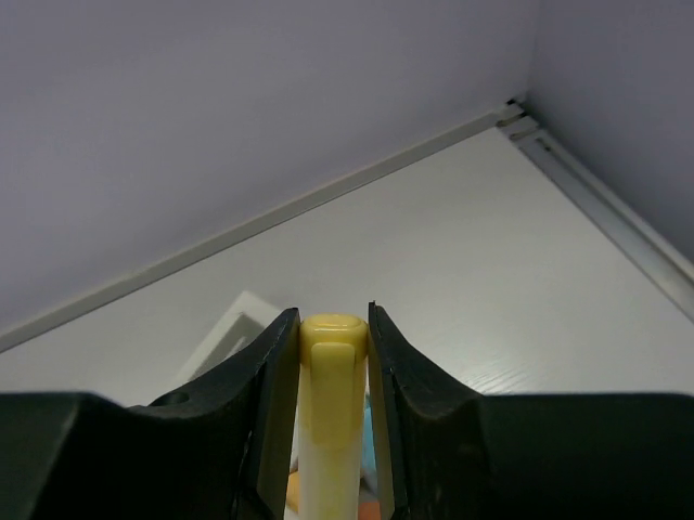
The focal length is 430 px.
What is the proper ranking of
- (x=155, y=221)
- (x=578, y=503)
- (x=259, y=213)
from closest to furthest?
(x=578, y=503), (x=155, y=221), (x=259, y=213)

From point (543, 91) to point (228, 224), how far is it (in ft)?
1.393

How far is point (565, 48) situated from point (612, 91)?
77mm

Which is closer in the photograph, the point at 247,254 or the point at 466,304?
the point at 466,304

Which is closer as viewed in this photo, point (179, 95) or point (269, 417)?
point (269, 417)

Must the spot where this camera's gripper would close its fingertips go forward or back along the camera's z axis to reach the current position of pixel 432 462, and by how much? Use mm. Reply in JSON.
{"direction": "back", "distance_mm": 100}

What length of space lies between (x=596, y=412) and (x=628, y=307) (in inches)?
15.93

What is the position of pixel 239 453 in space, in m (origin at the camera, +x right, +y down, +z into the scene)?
(-0.017, 0.029, 0.065)

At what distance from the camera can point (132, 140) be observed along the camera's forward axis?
40.5 centimetres

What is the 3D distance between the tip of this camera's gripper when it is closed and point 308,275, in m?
0.310

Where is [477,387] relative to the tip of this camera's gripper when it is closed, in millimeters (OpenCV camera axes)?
(114, 86, 211)

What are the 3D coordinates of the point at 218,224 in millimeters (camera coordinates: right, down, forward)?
(-159, -47, 522)

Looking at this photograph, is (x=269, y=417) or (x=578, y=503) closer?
(x=578, y=503)

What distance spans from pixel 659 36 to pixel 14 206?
59.8cm

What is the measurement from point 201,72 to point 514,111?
385 millimetres

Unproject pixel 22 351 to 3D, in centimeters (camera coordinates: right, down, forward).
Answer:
(-37.1, 10.0, 48.1)

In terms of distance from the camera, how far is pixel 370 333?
0.406 feet

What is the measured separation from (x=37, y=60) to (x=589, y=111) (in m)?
0.525

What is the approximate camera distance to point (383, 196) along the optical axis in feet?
1.622

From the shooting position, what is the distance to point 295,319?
0.435 feet

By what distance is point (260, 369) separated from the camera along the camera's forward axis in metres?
0.092

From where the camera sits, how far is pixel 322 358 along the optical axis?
0.439ft

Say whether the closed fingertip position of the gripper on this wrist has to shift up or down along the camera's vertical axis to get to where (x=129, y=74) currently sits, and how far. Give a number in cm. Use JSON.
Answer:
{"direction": "up", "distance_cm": 18.1}

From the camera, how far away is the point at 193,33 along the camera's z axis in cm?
35.9

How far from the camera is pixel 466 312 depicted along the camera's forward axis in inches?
15.67

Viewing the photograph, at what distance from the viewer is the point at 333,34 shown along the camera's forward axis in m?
0.407

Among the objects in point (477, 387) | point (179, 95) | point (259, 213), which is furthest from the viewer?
point (259, 213)
